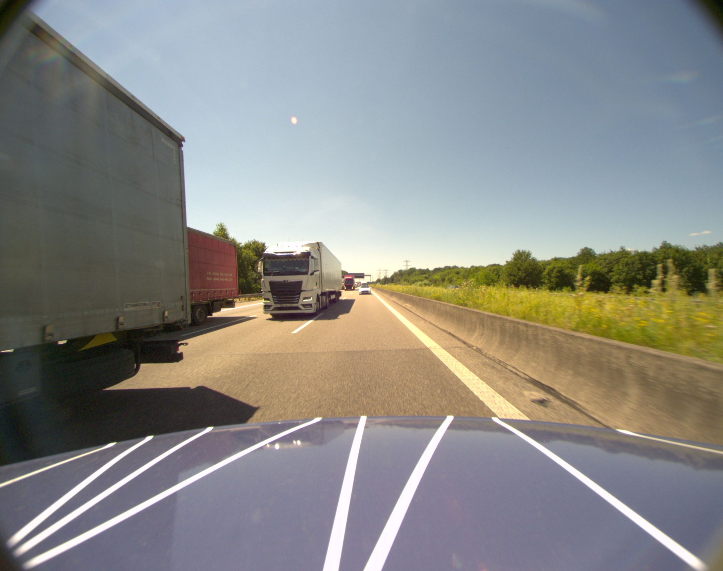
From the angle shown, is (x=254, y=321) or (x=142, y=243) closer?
(x=142, y=243)

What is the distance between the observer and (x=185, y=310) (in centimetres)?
407

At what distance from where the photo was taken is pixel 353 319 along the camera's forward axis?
1204cm

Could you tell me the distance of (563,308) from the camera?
5835 mm

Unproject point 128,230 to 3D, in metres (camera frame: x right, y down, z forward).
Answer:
(-2.83, -0.66, 3.15)

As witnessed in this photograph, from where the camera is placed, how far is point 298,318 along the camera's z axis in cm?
1304

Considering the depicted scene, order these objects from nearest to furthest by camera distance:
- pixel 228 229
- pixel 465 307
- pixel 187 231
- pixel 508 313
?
pixel 187 231
pixel 508 313
pixel 465 307
pixel 228 229

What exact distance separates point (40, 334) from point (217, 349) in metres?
5.06

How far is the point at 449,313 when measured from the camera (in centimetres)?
790

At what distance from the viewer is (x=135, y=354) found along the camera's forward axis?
4.01m

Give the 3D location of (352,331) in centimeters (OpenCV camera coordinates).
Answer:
(-33, 163, 900)

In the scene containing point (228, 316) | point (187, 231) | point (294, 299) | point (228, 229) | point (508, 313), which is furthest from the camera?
point (228, 229)

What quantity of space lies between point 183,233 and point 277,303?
8.24m

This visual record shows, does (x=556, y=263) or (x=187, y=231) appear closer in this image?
(x=187, y=231)

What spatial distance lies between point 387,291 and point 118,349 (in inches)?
1096

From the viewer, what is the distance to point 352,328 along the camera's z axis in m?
9.69

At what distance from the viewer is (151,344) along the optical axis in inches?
151

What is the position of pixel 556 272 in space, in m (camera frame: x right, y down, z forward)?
(54.88, -3.71, 71.58)

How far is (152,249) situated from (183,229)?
0.78 metres

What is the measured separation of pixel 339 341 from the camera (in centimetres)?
760

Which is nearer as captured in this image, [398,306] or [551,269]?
[398,306]

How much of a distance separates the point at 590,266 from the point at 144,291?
93.7m

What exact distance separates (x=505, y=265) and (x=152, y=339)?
85699 mm
